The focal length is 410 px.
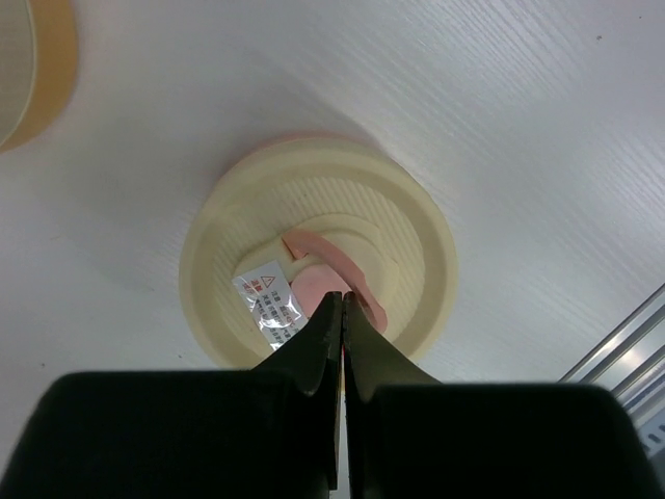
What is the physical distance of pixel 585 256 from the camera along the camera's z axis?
252mm

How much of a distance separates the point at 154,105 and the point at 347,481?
18.3cm

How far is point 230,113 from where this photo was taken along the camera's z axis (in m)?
0.20

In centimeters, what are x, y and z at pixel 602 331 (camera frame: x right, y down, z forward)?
(18.4, 5.6, 28.0)

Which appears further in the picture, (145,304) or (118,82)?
(145,304)

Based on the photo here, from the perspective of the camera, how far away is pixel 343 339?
3.94 inches

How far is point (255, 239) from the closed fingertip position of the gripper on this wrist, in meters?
0.04

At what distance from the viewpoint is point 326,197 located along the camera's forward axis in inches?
6.22

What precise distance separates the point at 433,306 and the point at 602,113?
146 millimetres

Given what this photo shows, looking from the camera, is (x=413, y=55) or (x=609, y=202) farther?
(x=609, y=202)

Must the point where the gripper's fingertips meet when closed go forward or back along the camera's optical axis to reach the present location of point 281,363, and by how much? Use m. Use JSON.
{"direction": "back", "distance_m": 0.066}

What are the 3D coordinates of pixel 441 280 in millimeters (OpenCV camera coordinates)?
(43, 13, 170)

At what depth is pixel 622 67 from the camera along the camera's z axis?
0.680ft

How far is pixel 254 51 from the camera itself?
0.19 m

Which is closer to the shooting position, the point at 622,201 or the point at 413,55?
the point at 413,55

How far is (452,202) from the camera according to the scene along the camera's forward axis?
227mm

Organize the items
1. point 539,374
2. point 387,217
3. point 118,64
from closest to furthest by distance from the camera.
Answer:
point 387,217, point 118,64, point 539,374

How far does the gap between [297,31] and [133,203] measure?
0.386 ft

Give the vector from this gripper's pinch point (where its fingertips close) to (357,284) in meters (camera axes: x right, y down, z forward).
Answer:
(0.007, -0.006, 0.003)

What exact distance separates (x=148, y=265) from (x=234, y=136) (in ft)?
0.28

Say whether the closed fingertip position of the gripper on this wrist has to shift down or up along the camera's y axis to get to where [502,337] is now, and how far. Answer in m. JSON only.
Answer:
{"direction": "down", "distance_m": 0.039}

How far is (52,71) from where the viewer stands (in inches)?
6.19

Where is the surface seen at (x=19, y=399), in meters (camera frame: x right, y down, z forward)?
(-0.197, 0.093, 0.248)

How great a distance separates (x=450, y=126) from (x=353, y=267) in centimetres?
10.3

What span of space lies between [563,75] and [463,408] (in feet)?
0.75

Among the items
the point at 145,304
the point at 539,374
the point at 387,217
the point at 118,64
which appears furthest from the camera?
the point at 539,374

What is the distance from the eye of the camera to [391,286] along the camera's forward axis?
171mm
